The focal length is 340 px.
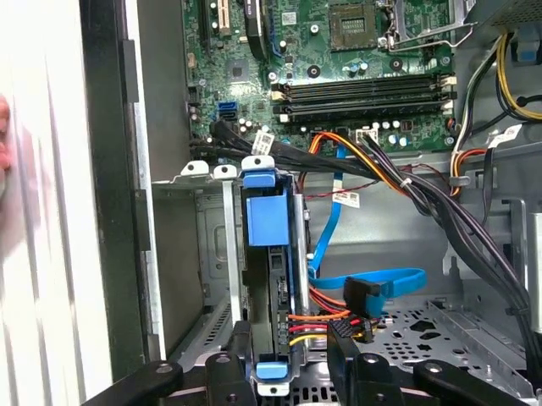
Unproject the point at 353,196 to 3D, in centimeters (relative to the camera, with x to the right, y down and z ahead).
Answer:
(6.9, -0.8, 27.3)

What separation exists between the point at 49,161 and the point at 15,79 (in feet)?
0.31

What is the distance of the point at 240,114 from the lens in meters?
0.32

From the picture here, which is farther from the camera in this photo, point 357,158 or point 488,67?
point 488,67

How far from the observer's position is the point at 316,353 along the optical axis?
0.750ft

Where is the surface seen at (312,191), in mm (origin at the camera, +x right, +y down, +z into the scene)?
(42, -15, 324)

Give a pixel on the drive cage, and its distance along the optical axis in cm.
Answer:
[211, 254], 33.6 cm

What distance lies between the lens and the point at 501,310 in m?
0.26

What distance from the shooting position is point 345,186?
27.7cm

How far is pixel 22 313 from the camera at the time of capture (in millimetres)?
366

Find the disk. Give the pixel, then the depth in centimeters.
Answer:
(268, 254), 18.4 centimeters

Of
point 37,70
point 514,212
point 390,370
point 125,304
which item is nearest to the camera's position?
point 390,370

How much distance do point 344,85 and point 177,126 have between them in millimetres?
153

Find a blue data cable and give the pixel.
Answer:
(381, 284)

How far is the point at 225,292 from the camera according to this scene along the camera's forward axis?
336mm

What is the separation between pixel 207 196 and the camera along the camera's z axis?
33.3 centimetres

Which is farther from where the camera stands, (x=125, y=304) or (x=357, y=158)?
(x=357, y=158)

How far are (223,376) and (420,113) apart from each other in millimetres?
290

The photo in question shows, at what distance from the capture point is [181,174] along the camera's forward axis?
0.18m

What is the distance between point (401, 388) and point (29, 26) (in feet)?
1.50
